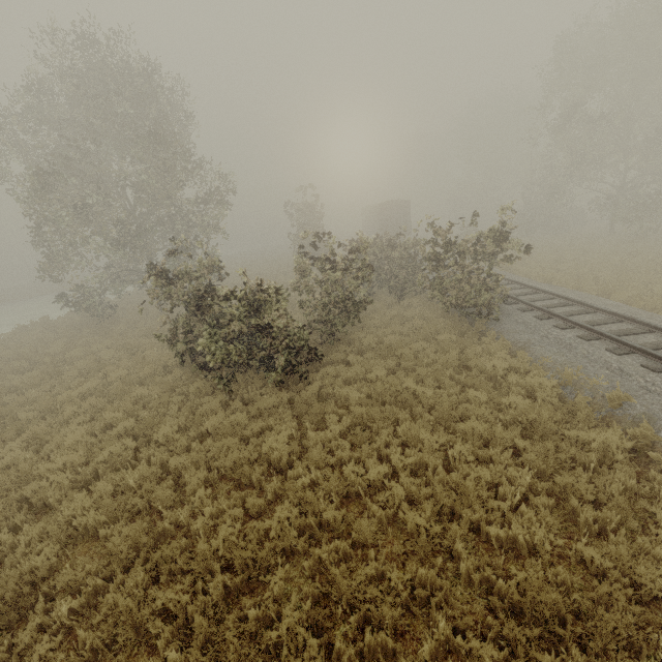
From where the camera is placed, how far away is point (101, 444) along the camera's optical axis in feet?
26.1

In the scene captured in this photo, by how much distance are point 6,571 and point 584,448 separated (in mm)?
10062

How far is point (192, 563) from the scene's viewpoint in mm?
4770

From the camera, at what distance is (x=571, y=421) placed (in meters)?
7.08

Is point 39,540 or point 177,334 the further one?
point 177,334

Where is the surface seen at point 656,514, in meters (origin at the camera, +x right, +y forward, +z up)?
(5.12, 5.21, -2.89)

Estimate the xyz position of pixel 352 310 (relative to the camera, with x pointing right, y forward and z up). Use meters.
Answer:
(0.74, 11.50, 0.70)

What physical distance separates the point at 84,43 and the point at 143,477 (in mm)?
19423

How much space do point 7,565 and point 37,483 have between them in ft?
6.64

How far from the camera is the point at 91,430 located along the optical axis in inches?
361

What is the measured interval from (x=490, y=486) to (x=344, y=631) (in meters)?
3.39

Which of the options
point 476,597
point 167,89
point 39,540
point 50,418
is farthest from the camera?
point 167,89

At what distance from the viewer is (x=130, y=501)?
6605 mm

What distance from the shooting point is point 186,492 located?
6.54m

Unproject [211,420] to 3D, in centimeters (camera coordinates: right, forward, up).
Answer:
(-299, 827, -224)

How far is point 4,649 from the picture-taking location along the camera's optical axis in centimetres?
437

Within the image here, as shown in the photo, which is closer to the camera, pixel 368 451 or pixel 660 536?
pixel 660 536

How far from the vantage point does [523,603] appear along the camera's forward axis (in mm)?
3910

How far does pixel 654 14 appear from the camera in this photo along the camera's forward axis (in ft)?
69.7

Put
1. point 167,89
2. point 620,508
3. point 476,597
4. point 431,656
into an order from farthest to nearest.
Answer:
point 167,89
point 620,508
point 476,597
point 431,656

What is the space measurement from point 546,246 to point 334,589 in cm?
2949

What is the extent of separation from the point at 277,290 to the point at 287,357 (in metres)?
1.98

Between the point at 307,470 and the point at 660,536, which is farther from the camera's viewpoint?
the point at 307,470
